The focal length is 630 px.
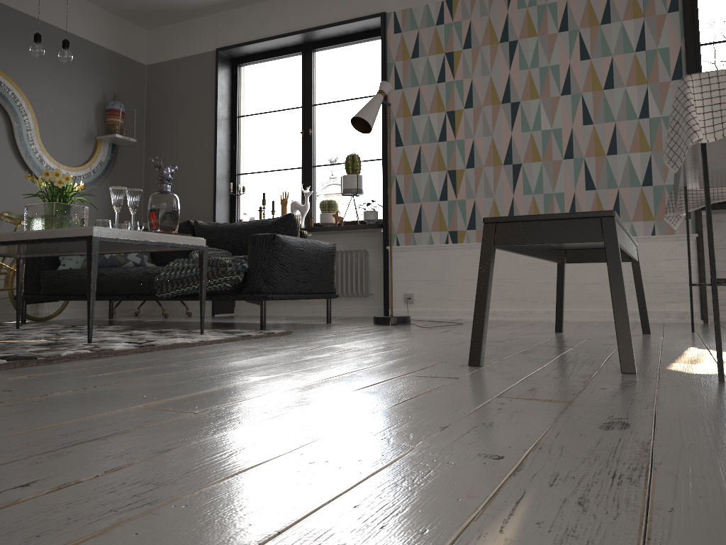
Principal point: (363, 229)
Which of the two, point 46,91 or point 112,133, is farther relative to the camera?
point 112,133

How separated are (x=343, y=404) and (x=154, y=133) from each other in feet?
19.0

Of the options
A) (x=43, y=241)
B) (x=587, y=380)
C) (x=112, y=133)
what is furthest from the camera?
(x=112, y=133)

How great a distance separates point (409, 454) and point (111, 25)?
638 centimetres

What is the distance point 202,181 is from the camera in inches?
243

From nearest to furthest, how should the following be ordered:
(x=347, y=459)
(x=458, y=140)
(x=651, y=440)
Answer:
(x=347, y=459) → (x=651, y=440) → (x=458, y=140)

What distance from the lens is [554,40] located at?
4.78 m

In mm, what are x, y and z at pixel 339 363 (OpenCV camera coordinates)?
(-75, 423, 1983)

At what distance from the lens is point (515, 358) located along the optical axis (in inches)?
83.6

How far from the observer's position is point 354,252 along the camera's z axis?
5.59m

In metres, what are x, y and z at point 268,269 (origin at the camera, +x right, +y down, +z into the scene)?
(-0.57, 0.24, 3.80)

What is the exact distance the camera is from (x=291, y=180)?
140ft

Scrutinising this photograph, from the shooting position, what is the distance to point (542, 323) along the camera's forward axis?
423 cm

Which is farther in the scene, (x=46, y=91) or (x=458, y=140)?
(x=46, y=91)

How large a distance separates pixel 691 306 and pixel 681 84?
1949 millimetres

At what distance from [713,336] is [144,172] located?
5389 millimetres

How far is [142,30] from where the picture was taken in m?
6.61

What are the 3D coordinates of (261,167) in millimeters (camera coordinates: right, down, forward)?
(-7038, -4299, 43698)

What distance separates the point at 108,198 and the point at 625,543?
20.3 feet

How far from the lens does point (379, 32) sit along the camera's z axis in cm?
568

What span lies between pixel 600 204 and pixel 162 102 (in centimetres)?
441

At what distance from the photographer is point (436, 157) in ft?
16.8

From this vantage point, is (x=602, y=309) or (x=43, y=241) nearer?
(x=43, y=241)
